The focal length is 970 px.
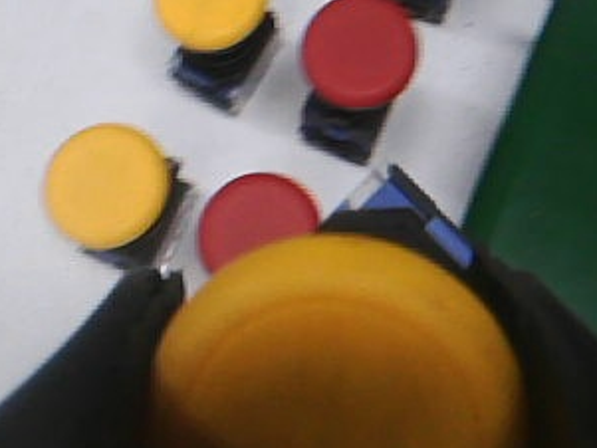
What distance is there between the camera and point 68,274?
0.372m

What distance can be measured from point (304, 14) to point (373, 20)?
0.282 feet

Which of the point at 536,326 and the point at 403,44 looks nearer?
the point at 536,326

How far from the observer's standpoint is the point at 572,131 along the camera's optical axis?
11.96 inches

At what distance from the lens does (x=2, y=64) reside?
1.267ft

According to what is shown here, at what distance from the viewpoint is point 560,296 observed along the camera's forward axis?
0.972ft

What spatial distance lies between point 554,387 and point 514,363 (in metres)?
0.011

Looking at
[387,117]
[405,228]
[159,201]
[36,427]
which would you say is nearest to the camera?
[36,427]

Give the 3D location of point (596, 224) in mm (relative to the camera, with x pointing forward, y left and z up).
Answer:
(299, -91, 0)

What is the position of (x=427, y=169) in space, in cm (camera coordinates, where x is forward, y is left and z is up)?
(37.5, -5.0, 2.1)

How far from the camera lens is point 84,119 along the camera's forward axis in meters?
0.382

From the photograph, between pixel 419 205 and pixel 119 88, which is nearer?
pixel 419 205

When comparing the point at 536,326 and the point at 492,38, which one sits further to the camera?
the point at 492,38

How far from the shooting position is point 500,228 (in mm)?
301

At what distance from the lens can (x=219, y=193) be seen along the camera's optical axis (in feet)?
0.984

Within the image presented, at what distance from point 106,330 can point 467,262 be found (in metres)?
0.049

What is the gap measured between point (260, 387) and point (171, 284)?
0.018m

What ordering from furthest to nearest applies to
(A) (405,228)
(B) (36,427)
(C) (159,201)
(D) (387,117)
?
(D) (387,117)
(C) (159,201)
(A) (405,228)
(B) (36,427)

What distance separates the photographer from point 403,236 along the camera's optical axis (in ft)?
0.456

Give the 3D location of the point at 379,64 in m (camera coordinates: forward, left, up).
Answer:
(0.304, -0.026, 0.050)

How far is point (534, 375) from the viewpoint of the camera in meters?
0.094

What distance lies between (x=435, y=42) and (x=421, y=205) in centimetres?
24.9
